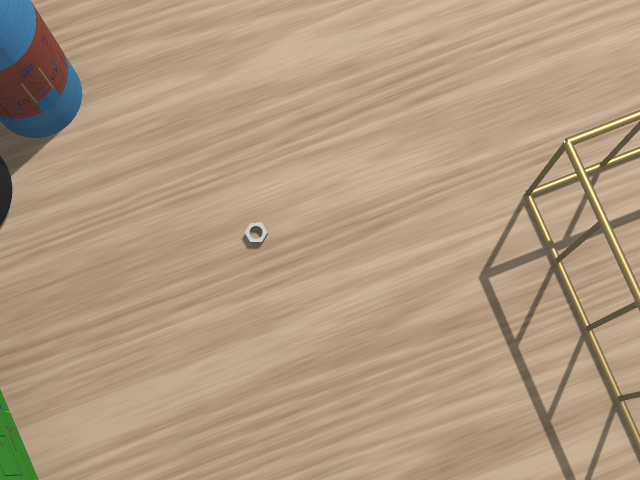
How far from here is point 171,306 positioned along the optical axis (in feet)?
2.18

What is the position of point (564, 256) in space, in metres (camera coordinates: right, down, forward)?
(0.153, 0.010, 0.645)

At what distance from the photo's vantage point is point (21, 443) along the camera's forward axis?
25.26 inches

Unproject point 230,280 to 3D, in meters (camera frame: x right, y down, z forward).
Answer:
(-0.058, 0.026, 0.668)

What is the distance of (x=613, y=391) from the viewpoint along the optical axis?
64.7 cm

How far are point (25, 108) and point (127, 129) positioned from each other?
0.251 ft

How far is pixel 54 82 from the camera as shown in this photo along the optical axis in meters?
0.63

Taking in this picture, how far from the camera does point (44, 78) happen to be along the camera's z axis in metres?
0.62

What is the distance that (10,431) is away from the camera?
63.0 centimetres

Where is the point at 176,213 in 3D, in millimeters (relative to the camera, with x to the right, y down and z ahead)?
(-94, -17, 677)

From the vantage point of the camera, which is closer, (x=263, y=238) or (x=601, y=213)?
(x=601, y=213)

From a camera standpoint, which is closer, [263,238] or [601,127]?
[601,127]

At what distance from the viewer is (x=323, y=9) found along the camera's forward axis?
70.7cm

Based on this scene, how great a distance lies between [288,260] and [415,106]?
0.14 meters

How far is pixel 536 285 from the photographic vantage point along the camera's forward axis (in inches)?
26.26

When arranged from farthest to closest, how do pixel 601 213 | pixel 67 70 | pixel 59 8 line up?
pixel 59 8 > pixel 67 70 > pixel 601 213

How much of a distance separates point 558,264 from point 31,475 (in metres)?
0.35

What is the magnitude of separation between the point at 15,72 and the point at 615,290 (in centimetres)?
39.4

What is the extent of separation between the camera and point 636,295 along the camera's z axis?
546 millimetres

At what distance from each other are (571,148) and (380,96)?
0.17 metres

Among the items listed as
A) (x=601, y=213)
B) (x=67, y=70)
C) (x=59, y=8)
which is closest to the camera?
(x=601, y=213)

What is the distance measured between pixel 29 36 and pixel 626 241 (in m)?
0.39
